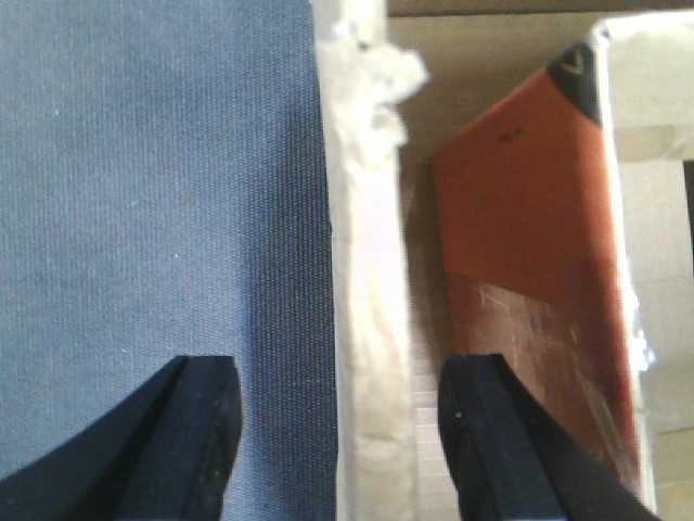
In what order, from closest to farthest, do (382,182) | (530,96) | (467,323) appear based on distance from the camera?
1. (382,182)
2. (530,96)
3. (467,323)

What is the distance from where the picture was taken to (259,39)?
253mm

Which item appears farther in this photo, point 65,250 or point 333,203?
point 65,250

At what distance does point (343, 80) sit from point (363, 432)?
4.8 centimetres

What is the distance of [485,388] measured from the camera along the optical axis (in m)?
0.094

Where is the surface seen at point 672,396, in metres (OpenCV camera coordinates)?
(0.162, 0.076, 0.257)

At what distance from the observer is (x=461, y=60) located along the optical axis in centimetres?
26.0

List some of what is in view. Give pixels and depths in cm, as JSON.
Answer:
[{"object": "orange-red panel", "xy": [519, 217], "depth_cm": 14.0}, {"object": "open box", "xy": [640, 99], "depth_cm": 12.9}]

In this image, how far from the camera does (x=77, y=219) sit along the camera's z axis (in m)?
0.253

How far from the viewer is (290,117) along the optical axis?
0.828 ft

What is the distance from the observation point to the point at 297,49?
0.815 ft

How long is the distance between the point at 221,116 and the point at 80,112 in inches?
2.71

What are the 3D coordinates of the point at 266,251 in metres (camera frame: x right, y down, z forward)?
(-0.032, 0.007, 0.252)

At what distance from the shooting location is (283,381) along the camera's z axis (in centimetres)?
25.2

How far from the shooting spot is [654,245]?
25.9 cm

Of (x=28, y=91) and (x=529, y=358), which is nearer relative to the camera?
(x=529, y=358)

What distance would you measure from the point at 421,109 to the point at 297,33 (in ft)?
0.223

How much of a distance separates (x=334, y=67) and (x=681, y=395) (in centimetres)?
27.1
